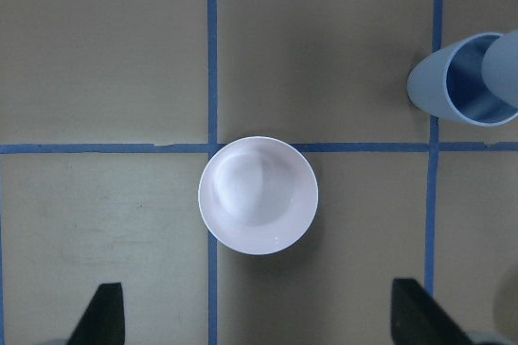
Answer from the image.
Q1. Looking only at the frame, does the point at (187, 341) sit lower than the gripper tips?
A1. yes

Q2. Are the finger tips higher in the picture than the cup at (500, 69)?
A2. no

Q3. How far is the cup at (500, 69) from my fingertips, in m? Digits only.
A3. 0.292

